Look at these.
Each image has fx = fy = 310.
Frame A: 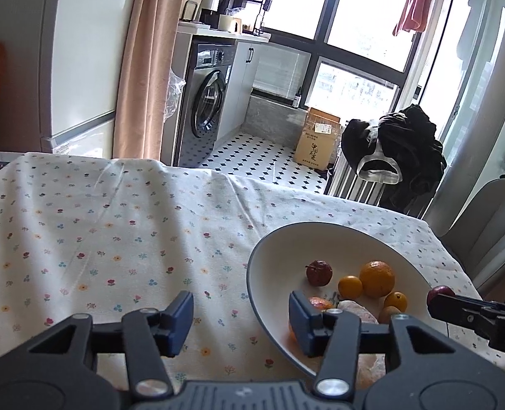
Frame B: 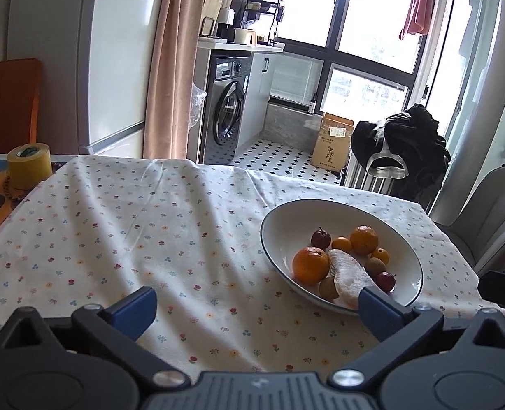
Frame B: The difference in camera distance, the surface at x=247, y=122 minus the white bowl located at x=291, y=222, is 78.9 in.
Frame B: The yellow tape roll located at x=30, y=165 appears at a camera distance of 15.0 in.
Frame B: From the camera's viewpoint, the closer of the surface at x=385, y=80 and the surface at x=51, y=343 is the surface at x=51, y=343.
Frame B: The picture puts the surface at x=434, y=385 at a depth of 1.9 in.
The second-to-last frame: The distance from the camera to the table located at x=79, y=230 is 11.2 in.
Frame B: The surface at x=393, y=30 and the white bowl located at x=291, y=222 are 102.9 in apart.
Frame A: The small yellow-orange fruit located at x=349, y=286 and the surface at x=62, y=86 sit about 34.6 in from each other.
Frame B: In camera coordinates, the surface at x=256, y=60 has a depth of 82.8 in.
